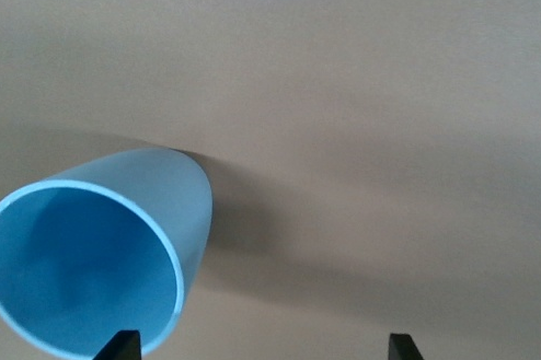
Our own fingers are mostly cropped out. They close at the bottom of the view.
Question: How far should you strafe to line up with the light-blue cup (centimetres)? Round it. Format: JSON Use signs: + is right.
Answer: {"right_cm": -10}

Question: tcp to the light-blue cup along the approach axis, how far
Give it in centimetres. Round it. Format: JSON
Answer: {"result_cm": 6}

